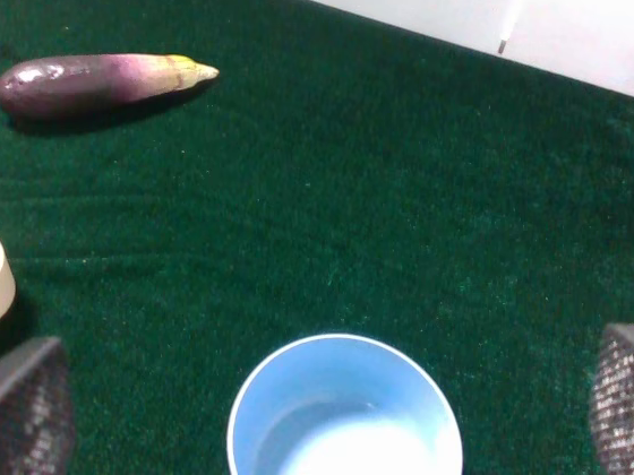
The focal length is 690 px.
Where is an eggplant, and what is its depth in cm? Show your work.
Location: (52, 87)
Endpoints: (103, 55), (108, 108)
Size in the image = √((108 − 103)² + (108 − 55)²) = 53 px
Real size ≈ 4.1 cm
Distance = focal length × real size / size in the image = 690 × 4.1 / 53 = 53.4 cm
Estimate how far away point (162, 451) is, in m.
0.38
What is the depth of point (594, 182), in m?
0.56
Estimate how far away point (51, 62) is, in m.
0.53
